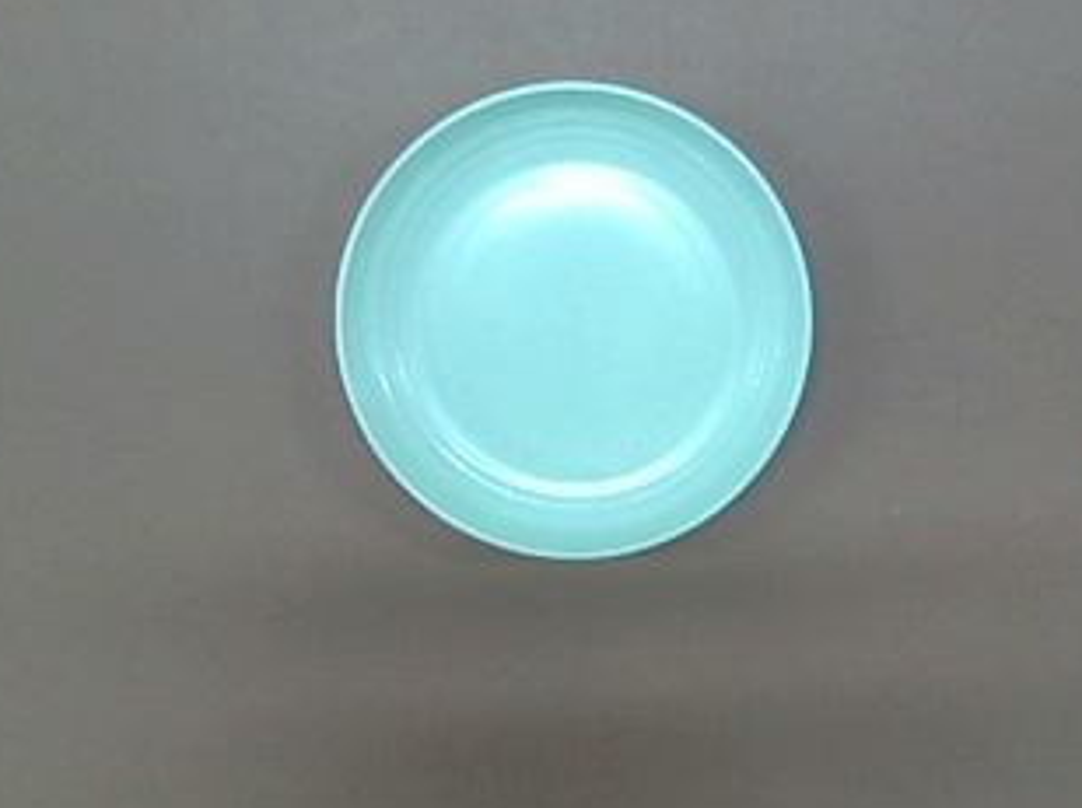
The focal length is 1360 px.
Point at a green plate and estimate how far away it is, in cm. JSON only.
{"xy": [576, 306], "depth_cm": 58.2}
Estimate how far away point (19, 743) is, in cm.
61.8
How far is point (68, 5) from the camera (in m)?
0.568
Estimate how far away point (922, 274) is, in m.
0.586
